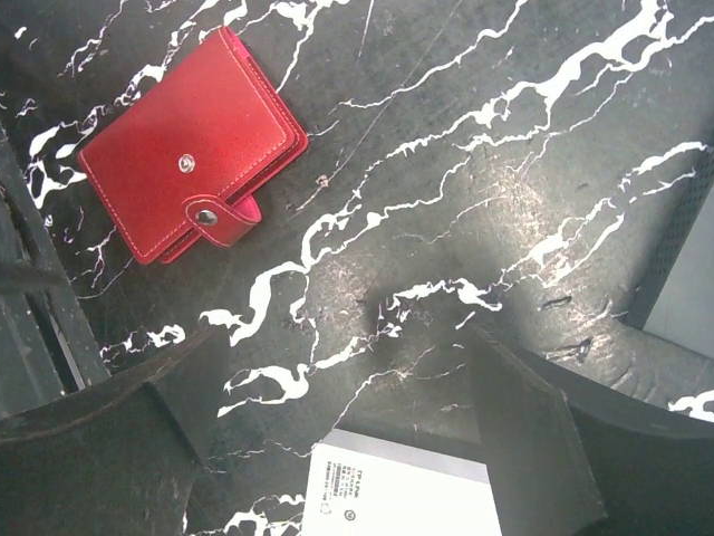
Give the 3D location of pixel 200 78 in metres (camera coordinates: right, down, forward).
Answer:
(-0.076, -0.091, 0.233)

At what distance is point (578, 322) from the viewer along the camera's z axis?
0.687ft

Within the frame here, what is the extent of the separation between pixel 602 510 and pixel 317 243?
7.30 inches

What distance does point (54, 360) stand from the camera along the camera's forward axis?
0.288 m

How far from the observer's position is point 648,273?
7.85 inches

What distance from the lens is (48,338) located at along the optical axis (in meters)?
0.290

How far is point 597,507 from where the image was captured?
7.0cm

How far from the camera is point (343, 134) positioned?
23.6 centimetres

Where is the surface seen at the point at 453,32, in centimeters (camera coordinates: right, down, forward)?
(4.4, -10.8, 22.2)

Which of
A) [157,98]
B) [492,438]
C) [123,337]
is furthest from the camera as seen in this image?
[123,337]

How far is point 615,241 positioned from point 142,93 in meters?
0.251

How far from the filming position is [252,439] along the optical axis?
25.0 cm

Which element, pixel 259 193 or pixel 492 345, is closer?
pixel 492 345

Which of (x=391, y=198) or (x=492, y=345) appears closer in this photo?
(x=492, y=345)

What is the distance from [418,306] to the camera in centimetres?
22.7

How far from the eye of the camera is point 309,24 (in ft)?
0.788

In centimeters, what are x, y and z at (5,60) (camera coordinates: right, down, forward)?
(-14.5, -8.5, 19.6)

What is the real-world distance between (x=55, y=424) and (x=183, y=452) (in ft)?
0.152

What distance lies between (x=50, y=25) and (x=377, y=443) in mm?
300

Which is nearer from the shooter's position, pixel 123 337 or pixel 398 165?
pixel 398 165

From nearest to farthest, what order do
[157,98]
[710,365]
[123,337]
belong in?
1. [710,365]
2. [157,98]
3. [123,337]

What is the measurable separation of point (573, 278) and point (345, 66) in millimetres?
145
